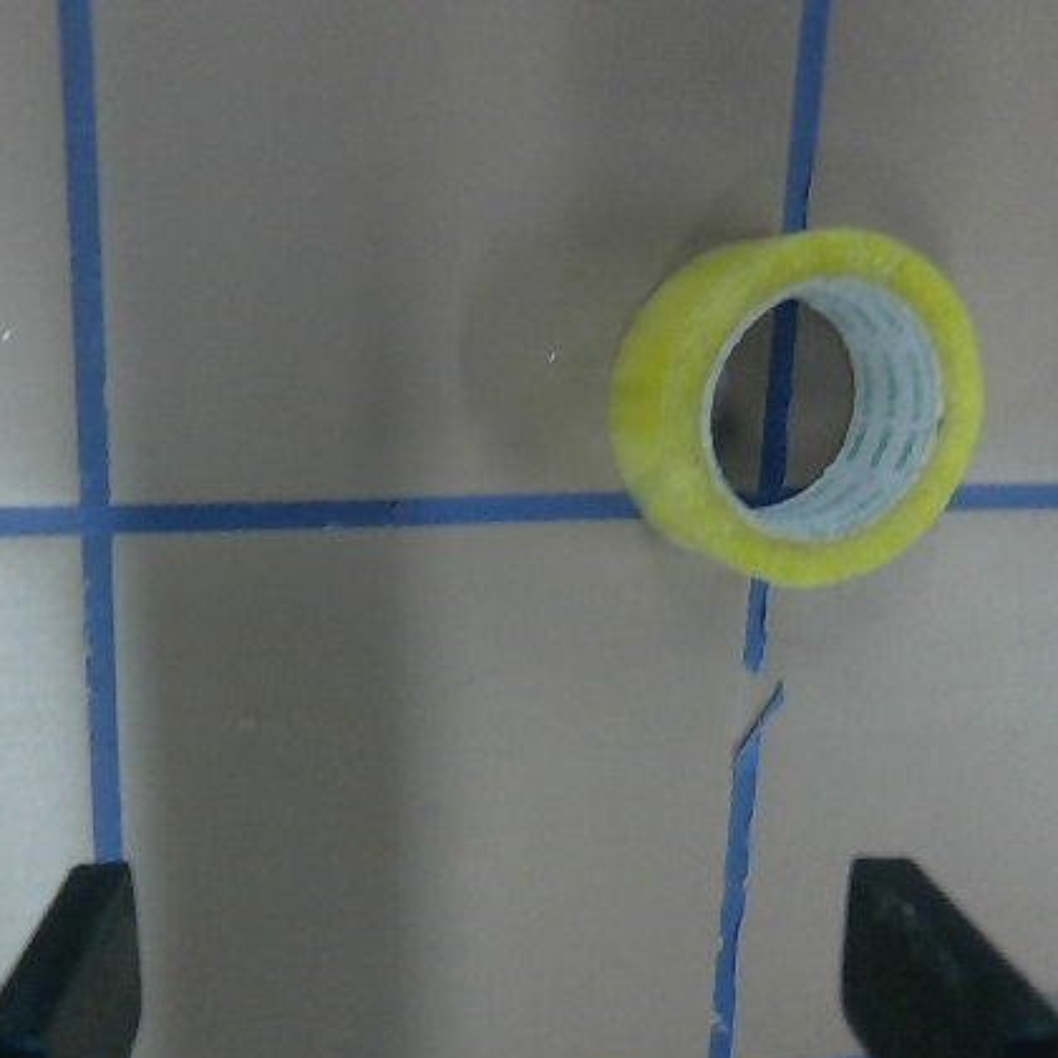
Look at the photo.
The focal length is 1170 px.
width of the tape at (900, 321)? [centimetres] Just about 11.9 cm.
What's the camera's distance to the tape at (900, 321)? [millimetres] 377 mm from the camera.
